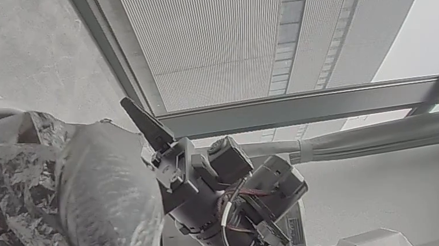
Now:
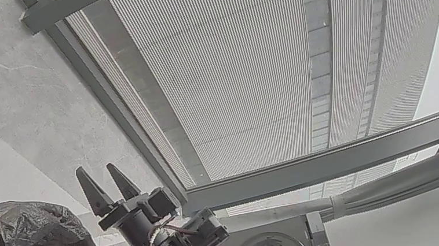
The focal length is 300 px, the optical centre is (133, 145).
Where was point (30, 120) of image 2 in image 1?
out of view
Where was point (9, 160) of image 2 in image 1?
out of view
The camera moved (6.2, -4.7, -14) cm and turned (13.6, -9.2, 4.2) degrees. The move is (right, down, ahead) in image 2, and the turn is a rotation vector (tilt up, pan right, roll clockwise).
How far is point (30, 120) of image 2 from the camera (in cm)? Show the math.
Match in image 1: out of view, so can't triangulate
Estimated depth ~ 75.4 cm
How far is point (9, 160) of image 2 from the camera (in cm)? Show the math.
Match in image 1: out of view, so can't triangulate
Estimated depth ~ 64.4 cm
